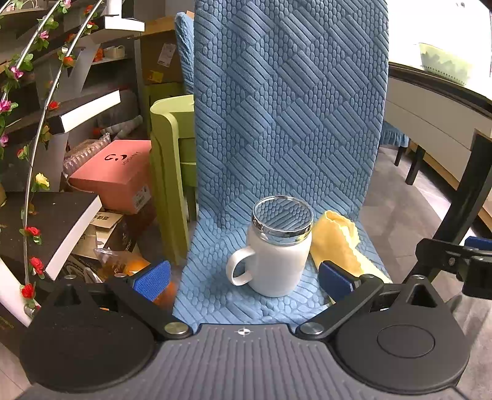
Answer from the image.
Q: Suppose a depth-based mist overlay is applied to the picture. Which of the blue-covered chair seat @ 215,277 or the green stool @ 172,166 would be hidden more by the mist?
[A] the blue-covered chair seat [B] the green stool
A: [B]
Q: If the picture loses rows of pixels from its top, does the blue-covered chair seat @ 215,277 outlast the green stool @ 172,166?
[A] no [B] yes
A: [B]
